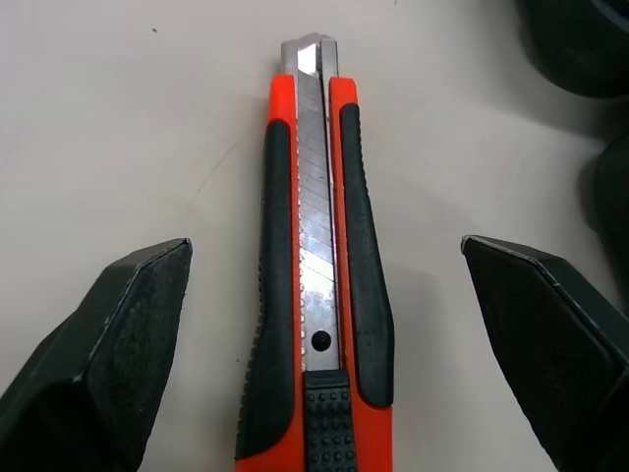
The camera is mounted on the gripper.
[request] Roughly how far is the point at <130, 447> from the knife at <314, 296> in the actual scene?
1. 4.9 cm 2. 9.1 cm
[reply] 1.
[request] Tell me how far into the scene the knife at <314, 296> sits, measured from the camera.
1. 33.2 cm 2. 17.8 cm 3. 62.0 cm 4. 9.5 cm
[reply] 4.
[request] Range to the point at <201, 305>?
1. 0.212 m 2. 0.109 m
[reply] 2.
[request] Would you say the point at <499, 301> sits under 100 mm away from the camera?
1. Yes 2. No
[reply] 1.
